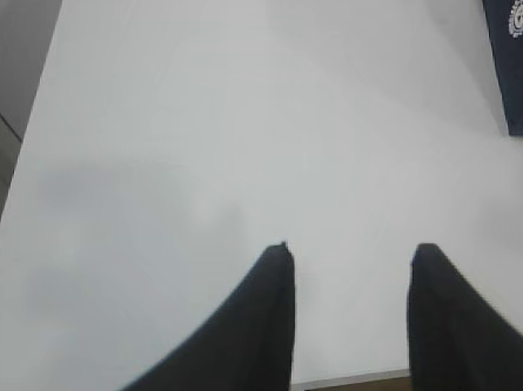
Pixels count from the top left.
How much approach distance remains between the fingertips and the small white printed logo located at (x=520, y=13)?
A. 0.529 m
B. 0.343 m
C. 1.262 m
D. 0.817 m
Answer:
B.
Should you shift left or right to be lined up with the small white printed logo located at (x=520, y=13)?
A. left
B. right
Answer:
B.
